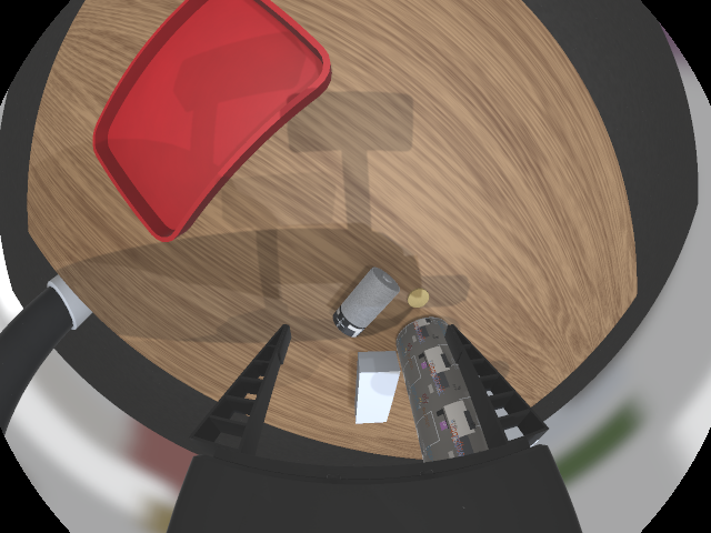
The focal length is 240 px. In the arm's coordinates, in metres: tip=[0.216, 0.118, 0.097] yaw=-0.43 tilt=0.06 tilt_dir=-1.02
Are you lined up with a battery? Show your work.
Battery: pixel (366, 302)
Where the gripper would land: (367, 318)
Error right in the image ≈ 0.000 m
Error up in the image ≈ 0.013 m
Image right, in the arm's axes = (cos(yaw), sin(yaw)) = (cos(-0.43), sin(-0.43)) = (0.909, -0.417)
Image up, in the arm's axes = (-sin(yaw), cos(yaw)) = (0.417, 0.909)
Move = error right × image right + error up × image up = 0.000 × (0.909, -0.417) + 0.013 × (0.417, 0.909) = (0.005, 0.012) m
New position = tip + move = (0.216, 0.118) + (0.005, 0.012) = (0.221, 0.130) m
Length of the move = √(0.005² + 0.012²) = 0.013 m
Lined up (within 0.02 m)? 0.013 < 0.02, so yes
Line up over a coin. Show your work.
Coin: pixel (418, 298)
Where the gripper would land: (367, 318)
Error right in the image ≈ 0.044 m
Error up in the image ≈ -0.001 m
Image right, in the arm's axes = (cos(yaw), sin(yaw)) = (cos(-0.43), sin(-0.43)) = (0.909, -0.417)
Image up, in the arm's axes = (-sin(yaw), cos(yaw)) = (0.417, 0.909)
Move = error right × image right + error up × image up = 0.044 × (0.909, -0.417) + (-0.001) × (0.417, 0.909) = (0.040, -0.019) m
New position = tip + move = (0.216, 0.118) + (0.040, -0.019) = (0.256, 0.099) m
Length of the move = √(0.040² + (-0.019)²) = 0.044 m
Lined up before the move (within 0.02 m)? 0.044 ≥ 0.02, so no
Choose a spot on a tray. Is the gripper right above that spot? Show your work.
Tray: pixel (203, 106)
Where the gripper would land: (367, 318)
Error right in the image ≈ -0.111 m
Error up in the image ≈ 0.154 m
Image right, in the arm's axes = (cos(yaw), sin(yaw)) = (cos(-0.43), sin(-0.43)) = (0.909, -0.417)
Image up, in the arm's axes = (-sin(yaw), cos(yaw)) = (0.417, 0.909)
Move = error right × image right + error up × image up = -0.111 × (0.909, -0.417) + 0.154 × (0.417, 0.909) = (-0.037, 0.186) m
New position = tip + move = (0.216, 0.118) + (-0.037, 0.186) = (0.179, 0.304) m
Length of the move = √((-0.037)² + 0.186²) = 0.190 m
Lined up (within 0.02 m)? 0.190 ≥ 0.02, so no
